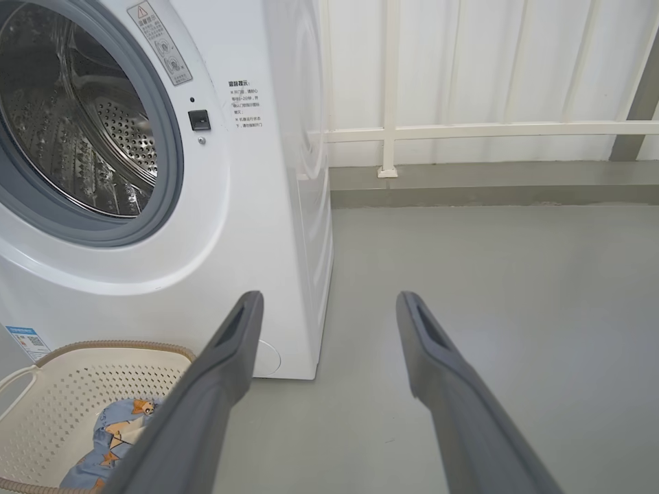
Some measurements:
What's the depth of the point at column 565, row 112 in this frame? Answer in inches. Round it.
About 41 inches

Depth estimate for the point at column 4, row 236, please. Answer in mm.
About 475 millimeters

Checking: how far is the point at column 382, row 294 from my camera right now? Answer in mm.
About 782 millimeters

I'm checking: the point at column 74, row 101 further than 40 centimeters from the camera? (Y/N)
Y

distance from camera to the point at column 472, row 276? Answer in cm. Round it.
About 82 centimeters

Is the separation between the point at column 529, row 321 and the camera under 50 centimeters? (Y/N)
N

